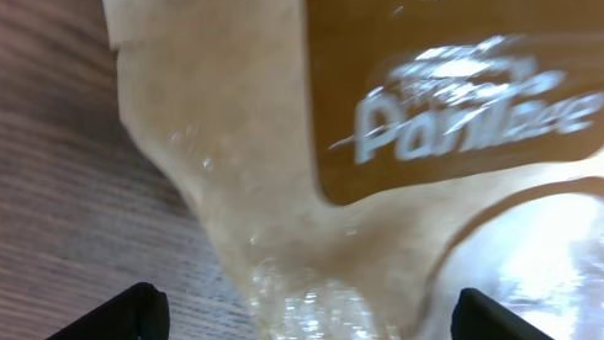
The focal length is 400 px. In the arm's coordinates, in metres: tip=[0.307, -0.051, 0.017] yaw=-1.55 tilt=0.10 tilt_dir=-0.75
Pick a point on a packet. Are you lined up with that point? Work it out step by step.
Packet: at (436, 158)
Spot straight below the gripper: (301, 305)
Offset right in the image ≈ 0.031 m
Offset up in the image ≈ 0.034 m
Image right, in the arm's axes = (cos(yaw), sin(yaw)) = (cos(-1.55), sin(-1.55)) = (0.021, -1.000)
Image up, in the arm's axes = (-sin(yaw), cos(yaw)) = (1.000, 0.021)
Move = offset right · image right + offset up · image up = 0.031 · (0.021, -1.000) + 0.034 · (1.000, 0.021) = (0.035, -0.030) m
Target = tip + move = (0.307, -0.051) + (0.035, -0.030) = (0.342, -0.081) m
Distance to move = √(0.035² + (-0.030)²) = 0.046 m
Lined up (within 0.02 m)? 0.046 ≥ 0.02, so no
